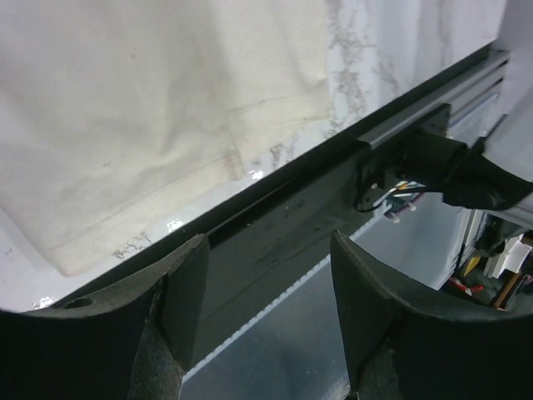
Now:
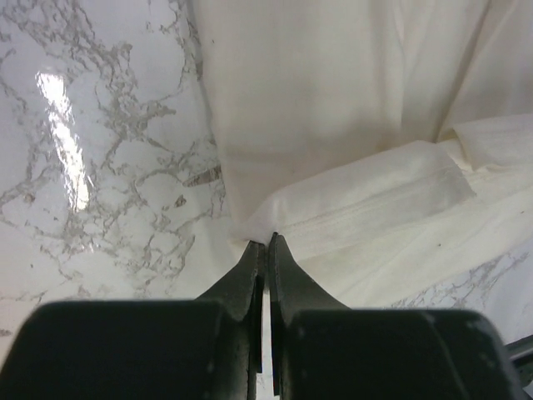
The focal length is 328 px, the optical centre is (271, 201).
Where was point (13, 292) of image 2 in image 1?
out of view
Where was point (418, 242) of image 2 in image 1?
out of view
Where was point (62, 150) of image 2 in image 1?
out of view
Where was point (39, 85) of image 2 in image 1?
out of view
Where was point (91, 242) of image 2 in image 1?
out of view
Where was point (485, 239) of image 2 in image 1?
out of view
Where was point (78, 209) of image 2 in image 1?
out of view
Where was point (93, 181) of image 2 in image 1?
out of view
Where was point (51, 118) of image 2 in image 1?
out of view
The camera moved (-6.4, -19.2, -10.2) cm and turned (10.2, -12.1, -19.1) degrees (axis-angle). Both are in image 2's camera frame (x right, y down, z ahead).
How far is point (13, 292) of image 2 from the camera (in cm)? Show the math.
Same point in image 1: out of view, so can't triangulate
Depth by eye ≈ 17.8 cm
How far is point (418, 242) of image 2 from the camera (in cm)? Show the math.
Same point in image 1: out of view, so can't triangulate
Depth by eye ≈ 23.6 cm
